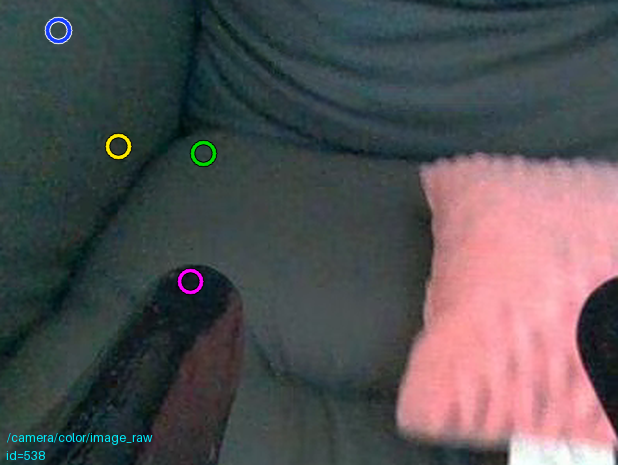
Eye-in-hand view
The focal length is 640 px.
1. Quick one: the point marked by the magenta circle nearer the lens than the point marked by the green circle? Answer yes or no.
Yes.
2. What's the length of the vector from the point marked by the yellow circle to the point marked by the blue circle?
3.2 in.
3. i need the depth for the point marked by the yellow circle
18.3 in.
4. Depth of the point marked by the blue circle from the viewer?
16.9 in.
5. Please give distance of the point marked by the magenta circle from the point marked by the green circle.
18.3 in.
